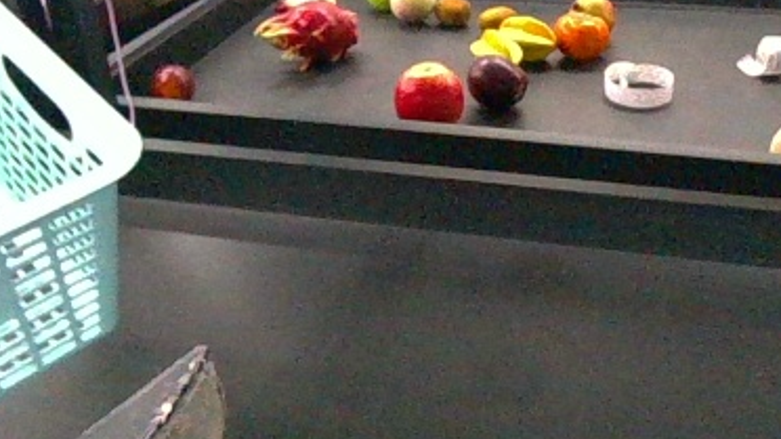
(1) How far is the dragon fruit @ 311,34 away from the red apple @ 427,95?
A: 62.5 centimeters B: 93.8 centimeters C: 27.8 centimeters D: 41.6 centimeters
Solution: C
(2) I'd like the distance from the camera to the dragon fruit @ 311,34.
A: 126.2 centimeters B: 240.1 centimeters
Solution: A
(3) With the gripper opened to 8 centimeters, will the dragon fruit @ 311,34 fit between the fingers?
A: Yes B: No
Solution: B
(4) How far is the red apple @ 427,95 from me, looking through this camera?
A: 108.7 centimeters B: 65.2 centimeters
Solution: A
